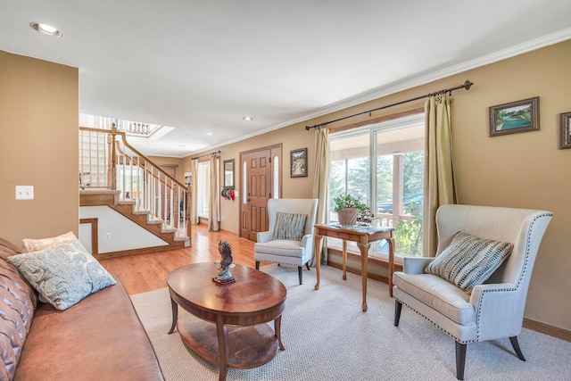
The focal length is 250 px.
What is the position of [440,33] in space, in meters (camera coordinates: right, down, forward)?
(1.24, -1.25, 2.04)

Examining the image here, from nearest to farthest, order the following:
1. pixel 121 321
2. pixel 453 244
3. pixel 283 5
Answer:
pixel 121 321
pixel 283 5
pixel 453 244

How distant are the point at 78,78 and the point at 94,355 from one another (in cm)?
293

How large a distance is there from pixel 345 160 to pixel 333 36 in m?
2.07

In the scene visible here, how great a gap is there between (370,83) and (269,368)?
3.02m

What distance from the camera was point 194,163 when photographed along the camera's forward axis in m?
8.30

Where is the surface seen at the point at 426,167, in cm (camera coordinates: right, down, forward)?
(153, -25, 276)

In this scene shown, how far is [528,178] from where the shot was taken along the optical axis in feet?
7.27

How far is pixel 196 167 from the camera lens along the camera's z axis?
8250 millimetres

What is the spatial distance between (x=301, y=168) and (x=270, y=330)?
2.94 meters

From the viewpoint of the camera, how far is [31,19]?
186 cm

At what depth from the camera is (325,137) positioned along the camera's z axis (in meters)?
3.96

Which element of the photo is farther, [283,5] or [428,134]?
[428,134]

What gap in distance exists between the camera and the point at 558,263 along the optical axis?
209cm

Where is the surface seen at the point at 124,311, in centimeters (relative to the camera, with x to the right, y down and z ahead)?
(-97, 73, 154)

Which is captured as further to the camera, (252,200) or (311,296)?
(252,200)

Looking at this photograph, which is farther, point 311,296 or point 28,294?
point 311,296

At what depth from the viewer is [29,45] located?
220 cm

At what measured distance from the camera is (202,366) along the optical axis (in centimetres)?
171

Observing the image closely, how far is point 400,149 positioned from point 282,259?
2.05 meters

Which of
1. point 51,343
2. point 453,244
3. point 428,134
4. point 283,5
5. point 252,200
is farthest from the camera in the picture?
point 252,200

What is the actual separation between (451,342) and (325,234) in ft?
4.77

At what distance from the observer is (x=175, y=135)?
5.90 meters
